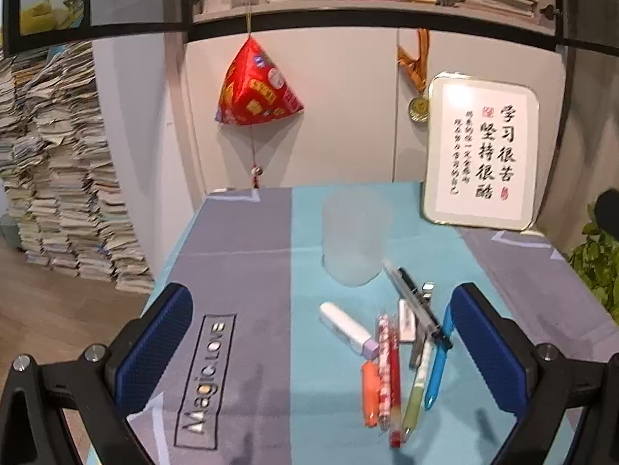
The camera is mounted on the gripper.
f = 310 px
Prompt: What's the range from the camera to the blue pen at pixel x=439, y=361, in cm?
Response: 25.2

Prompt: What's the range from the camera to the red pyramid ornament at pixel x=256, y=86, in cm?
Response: 57.8

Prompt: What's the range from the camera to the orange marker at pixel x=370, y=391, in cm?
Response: 22.8

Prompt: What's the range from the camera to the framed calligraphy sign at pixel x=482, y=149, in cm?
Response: 44.9

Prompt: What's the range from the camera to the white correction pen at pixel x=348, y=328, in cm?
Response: 28.1

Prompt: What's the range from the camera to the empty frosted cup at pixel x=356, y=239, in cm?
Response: 33.9

